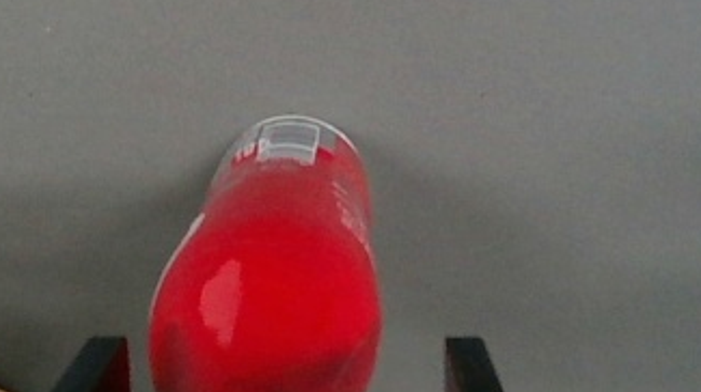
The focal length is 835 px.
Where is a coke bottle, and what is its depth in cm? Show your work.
Pixel: (268, 313)
Edges: (149, 353), (370, 378)
Apparent size = sqrt((370 - 149)^2 + (378 - 353)^2) = 222 px
Real size ≈ 4.2 cm
Depth = focal length * real size / apparent size = 835 * 4.2 / 222 = 15.8 cm
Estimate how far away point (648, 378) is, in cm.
30.6
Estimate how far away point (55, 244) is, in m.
0.292
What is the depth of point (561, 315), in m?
0.300
